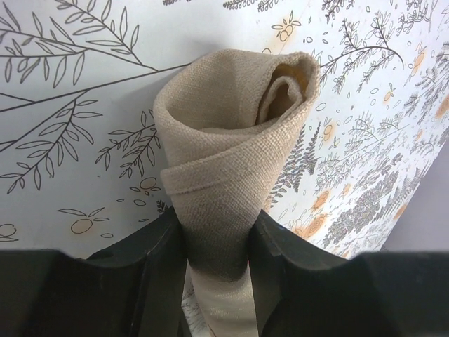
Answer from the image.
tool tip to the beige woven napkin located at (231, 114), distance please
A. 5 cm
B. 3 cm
A
